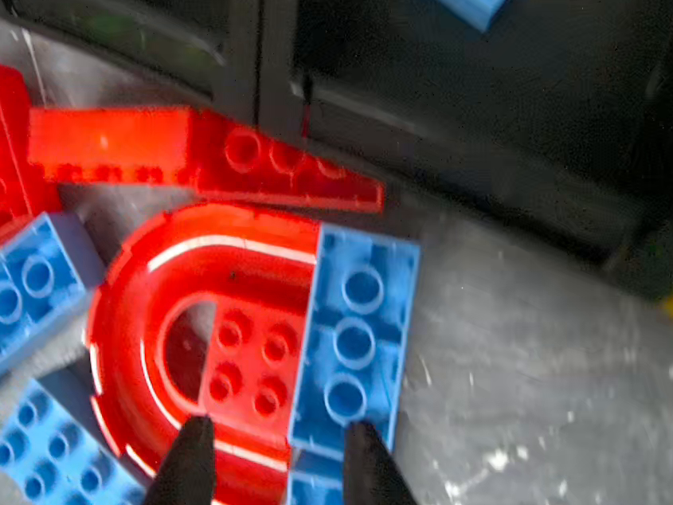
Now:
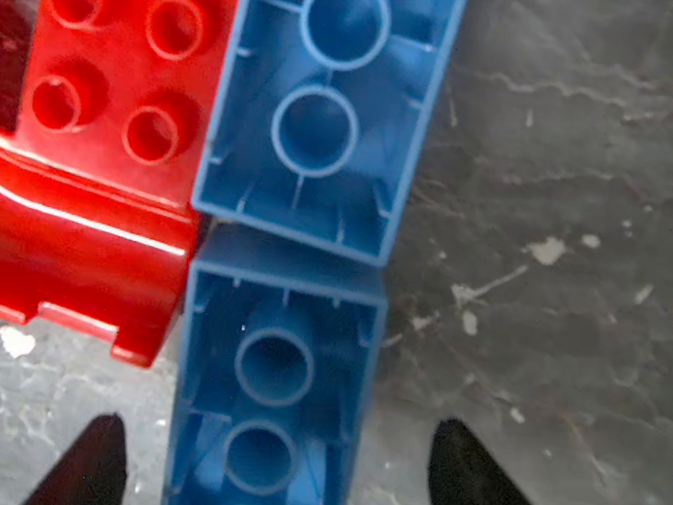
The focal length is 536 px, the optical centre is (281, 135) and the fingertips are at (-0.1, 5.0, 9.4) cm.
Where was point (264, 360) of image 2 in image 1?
out of view
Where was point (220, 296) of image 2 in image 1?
[304, 494]
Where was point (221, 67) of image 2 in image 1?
[297, 367]
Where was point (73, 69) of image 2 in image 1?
[227, 369]
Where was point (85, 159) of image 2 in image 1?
[233, 417]
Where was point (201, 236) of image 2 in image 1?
[292, 459]
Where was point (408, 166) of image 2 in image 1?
[393, 412]
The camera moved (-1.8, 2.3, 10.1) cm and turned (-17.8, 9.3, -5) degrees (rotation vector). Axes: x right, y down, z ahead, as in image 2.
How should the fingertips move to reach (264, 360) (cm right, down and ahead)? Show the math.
In image 1: out of view, so can't triangulate
Depth by eye ≈ 9.0 cm
Right of the camera ≈ -0.3 cm
Down from the camera ≈ 3.6 cm
From the fingertips = (right, down, depth) - fingertips = (-0.3, 3.6, 9.0) - (-0.1, 5.0, 9.4) = (-0.2, -1.4, -0.4) cm
Is that point where the fingertips would close? maybe
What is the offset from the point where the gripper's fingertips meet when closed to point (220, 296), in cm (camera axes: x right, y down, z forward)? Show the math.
In image 1: (304, 494)
Lens distortion: small, but non-square pixels can throw off triangulation
Depth by eye ≈ 9.1 cm
Right of the camera = (x - centre x) × depth / focal length = (220 - 281) × 9.1 / 536 = -1.0 cm
Down from the camera = (y - centre y) × depth / focal length = (296 - 135) × 9.1 / 536 = 2.7 cm
From the fingertips = (right, down, depth) - fingertips = (-1.0, 2.7, 9.1) - (-0.1, 5.0, 9.4) = (-0.9, -2.3, -0.3) cm
Is that point where the fingertips would close? no
